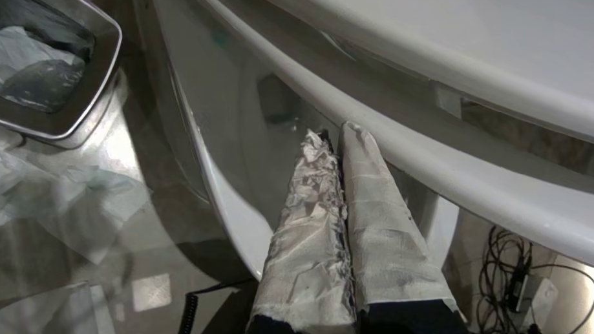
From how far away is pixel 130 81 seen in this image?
31.55 inches

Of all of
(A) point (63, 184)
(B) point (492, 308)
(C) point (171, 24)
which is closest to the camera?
(C) point (171, 24)

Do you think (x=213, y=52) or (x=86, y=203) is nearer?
(x=213, y=52)

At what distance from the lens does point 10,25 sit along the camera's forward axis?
567mm

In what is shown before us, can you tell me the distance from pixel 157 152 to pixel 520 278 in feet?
3.244

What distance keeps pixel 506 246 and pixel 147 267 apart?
0.913m

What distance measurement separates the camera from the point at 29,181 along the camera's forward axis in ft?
2.211

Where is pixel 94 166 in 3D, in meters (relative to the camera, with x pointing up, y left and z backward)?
(0.001, 0.363, -0.764)

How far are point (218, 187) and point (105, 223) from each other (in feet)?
1.383

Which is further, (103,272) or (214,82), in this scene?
(103,272)

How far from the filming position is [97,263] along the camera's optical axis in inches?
30.11

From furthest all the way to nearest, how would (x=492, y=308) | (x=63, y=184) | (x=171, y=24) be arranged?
(x=492, y=308)
(x=63, y=184)
(x=171, y=24)

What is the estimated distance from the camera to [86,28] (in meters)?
0.518

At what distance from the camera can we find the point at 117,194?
2.545ft

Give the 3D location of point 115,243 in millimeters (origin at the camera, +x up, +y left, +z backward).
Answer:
(-140, 330, -778)

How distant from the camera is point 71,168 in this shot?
2.373ft

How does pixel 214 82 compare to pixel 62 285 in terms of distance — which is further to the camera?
pixel 62 285

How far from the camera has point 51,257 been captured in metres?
0.736

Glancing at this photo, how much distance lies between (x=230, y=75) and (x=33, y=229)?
0.504 m

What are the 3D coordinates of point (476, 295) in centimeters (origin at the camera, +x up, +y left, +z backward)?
(-33.4, -46.7, -110.8)

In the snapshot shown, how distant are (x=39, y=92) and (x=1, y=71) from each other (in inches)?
3.08

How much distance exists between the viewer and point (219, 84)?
453mm

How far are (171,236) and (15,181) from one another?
278 mm
